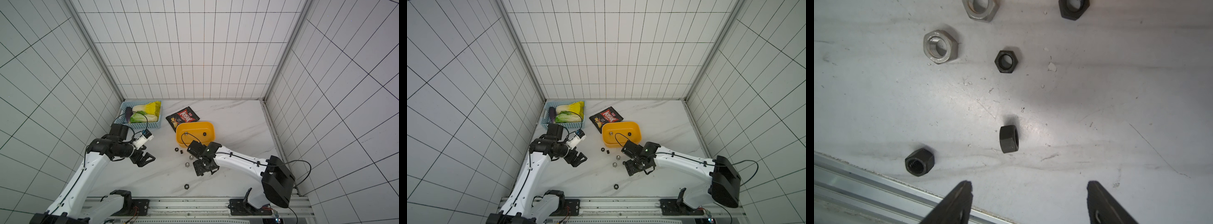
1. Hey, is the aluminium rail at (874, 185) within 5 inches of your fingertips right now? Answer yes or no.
no
